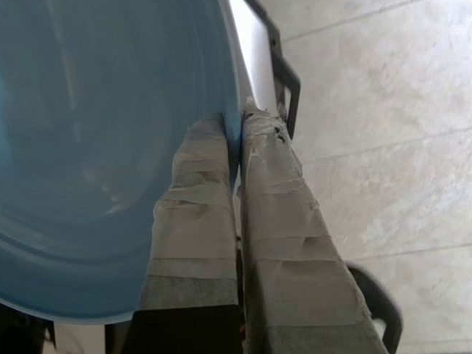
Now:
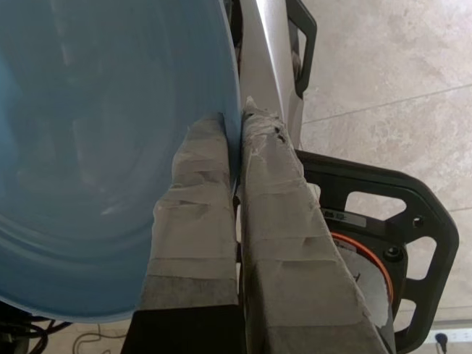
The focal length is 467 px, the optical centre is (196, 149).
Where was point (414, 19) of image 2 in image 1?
[391, 73]
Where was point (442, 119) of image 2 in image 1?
[420, 164]
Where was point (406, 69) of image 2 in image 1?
[385, 118]
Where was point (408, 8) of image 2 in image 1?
[386, 63]
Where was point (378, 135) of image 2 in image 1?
[360, 177]
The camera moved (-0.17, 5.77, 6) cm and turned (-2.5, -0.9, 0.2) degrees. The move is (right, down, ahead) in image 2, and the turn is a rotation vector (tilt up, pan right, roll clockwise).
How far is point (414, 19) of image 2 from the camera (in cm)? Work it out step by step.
Match in image 1: (391, 73)
Lens distortion: small
Without the rotation = (391, 73) rotated by (2.5, 0.9, -0.2) degrees = (401, 51)
Disparity in y = 51 − 19 = 32 px
Pixels from centre = 51 − 149 = -98 px
Depth = (focal length × move down − pixels from centre × move ahead) ÷ disparity = (467 × 5.77 − (-98) × 6) ÷ 32 = (2694.59 − (-588)) ÷ 32 = 3282.59 ÷ 32 = 102.6 cm
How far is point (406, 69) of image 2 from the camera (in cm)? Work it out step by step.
Match in image 1: (385, 118)
Lens distortion: small
Without the rotation = (385, 118) rotated by (2.5, 0.9, -0.2) degrees = (394, 97)
Disparity in y = 97 − 69 = 28 px
Pixels from centre = 97 − 149 = -52 px
Depth = (focal length × move down − pixels from centre × move ahead) ÷ disparity = (467 × 5.77 − (-52) × 6) ÷ 28 = (2694.59 − (-312)) ÷ 28 = 3006.59 ÷ 28 = 107.4 cm
